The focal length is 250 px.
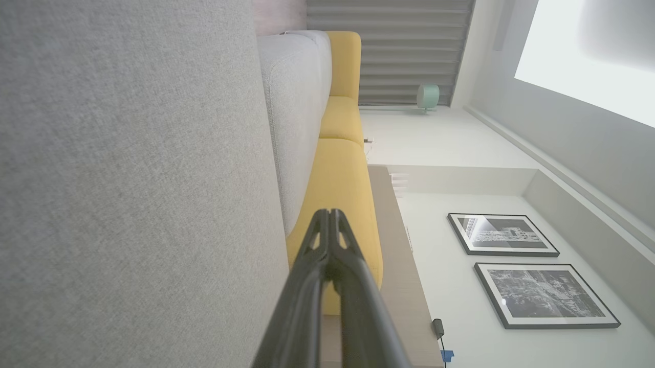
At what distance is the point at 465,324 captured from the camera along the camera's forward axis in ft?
4.086

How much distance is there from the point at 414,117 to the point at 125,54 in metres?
3.358

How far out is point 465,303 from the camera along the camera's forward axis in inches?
52.83

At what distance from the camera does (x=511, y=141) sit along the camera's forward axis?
251.6 centimetres

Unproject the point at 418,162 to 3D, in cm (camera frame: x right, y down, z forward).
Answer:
(77.5, -27.6, 212.2)

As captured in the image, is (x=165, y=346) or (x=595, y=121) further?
(x=595, y=121)

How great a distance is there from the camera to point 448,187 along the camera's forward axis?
2.186 m

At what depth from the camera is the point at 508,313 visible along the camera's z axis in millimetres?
1254

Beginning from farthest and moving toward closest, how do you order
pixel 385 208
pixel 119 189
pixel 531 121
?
1. pixel 531 121
2. pixel 385 208
3. pixel 119 189

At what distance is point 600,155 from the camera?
68.33 inches

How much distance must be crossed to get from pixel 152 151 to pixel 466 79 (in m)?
4.077

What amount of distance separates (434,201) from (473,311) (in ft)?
3.313

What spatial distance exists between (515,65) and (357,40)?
68.58 inches

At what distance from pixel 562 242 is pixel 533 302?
738mm

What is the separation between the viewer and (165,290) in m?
0.185

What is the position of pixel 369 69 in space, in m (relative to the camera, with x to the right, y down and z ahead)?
(0.570, -1.700, 3.356)

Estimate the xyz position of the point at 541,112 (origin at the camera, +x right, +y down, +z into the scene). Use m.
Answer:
(2.031, -0.790, 2.297)

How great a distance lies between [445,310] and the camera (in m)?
1.312

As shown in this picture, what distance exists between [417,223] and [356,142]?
76.7 cm

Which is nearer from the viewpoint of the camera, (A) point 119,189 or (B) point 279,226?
(A) point 119,189

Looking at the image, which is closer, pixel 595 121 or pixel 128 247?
pixel 128 247

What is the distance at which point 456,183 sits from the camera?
85.26 inches

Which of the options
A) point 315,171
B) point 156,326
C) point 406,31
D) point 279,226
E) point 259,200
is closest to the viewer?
point 156,326
